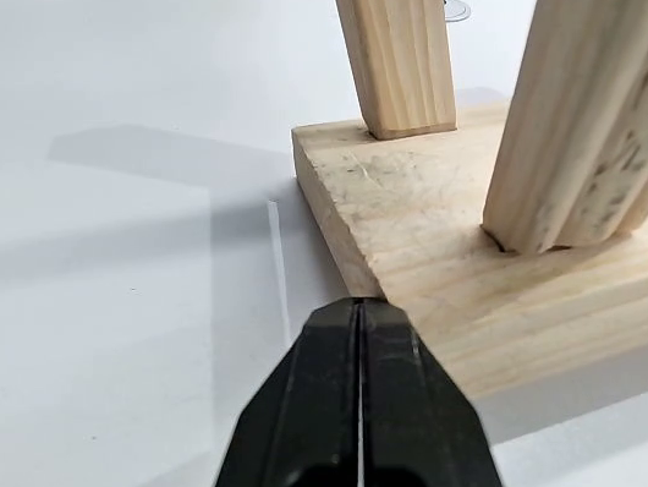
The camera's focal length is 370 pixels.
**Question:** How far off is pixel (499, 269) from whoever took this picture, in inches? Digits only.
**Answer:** 3.9

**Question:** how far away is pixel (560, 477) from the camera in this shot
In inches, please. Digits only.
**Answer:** 3.8

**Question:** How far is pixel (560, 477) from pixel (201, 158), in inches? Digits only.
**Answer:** 7.9

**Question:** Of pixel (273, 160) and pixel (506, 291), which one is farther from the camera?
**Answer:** pixel (273, 160)

